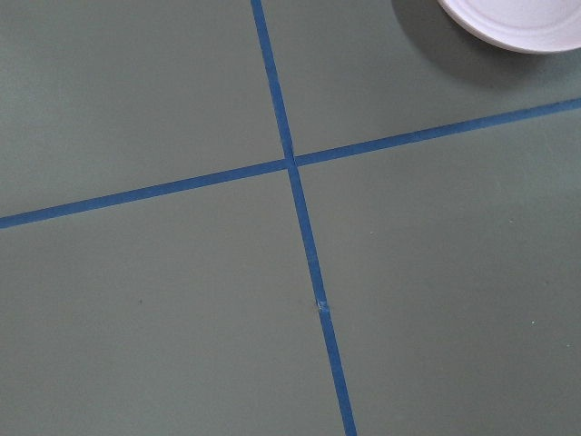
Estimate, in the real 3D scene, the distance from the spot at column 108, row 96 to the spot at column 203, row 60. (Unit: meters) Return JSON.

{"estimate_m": 0.097}

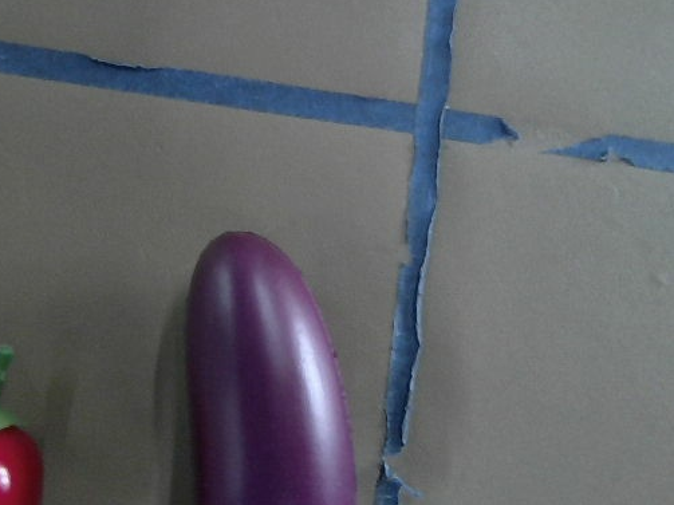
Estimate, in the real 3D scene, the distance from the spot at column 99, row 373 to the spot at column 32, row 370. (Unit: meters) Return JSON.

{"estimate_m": 0.019}

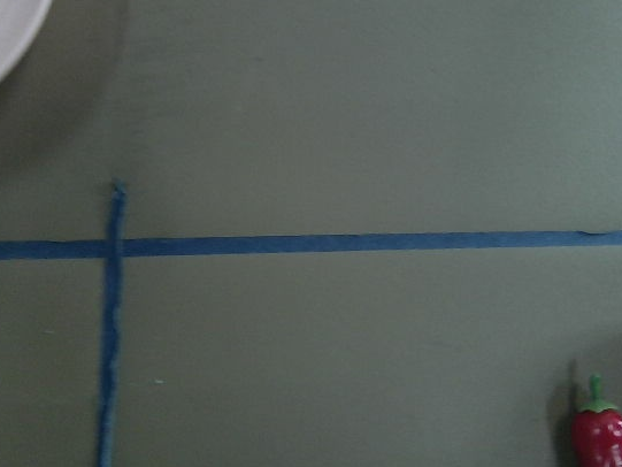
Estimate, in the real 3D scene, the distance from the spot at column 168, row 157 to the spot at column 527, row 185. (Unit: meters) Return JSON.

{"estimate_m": 0.225}

